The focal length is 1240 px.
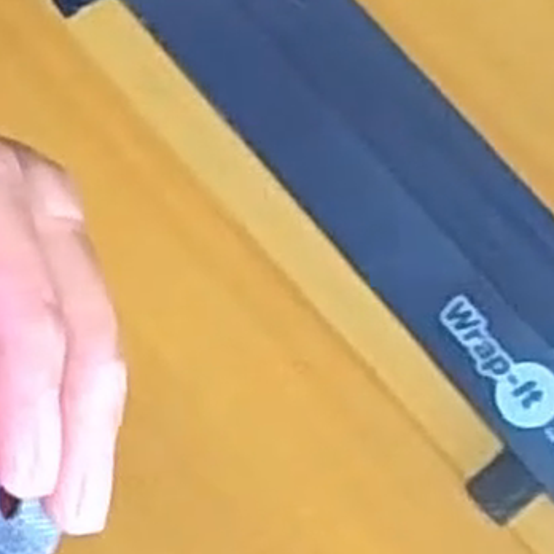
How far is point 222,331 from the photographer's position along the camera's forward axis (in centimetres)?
25.8

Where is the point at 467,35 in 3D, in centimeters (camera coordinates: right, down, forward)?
(4.7, -6.0, 30.7)

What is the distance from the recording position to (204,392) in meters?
0.25

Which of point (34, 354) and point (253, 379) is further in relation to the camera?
point (253, 379)

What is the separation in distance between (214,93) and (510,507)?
10.9cm

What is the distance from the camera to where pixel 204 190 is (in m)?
0.27

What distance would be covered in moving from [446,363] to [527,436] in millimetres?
22

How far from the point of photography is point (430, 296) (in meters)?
0.26

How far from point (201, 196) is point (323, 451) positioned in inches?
2.41

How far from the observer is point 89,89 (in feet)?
0.92

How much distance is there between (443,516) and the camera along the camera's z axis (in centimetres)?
25.0

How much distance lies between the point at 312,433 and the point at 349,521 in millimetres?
19

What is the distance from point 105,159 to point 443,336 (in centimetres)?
8.3

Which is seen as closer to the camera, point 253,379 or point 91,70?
point 253,379

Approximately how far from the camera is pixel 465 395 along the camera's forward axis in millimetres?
258

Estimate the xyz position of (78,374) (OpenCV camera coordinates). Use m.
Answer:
(-0.028, 0.014, 0.178)

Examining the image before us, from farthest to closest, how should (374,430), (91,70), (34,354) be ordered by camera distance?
1. (91,70)
2. (374,430)
3. (34,354)

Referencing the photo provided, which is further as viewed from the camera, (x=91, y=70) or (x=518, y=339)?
(x=91, y=70)

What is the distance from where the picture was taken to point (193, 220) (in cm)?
26.8

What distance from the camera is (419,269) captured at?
0.864 ft

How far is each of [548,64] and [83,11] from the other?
0.12 metres

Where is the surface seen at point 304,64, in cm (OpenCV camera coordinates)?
(0.6, -4.7, 27.4)

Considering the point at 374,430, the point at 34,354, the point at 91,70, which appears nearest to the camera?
the point at 34,354
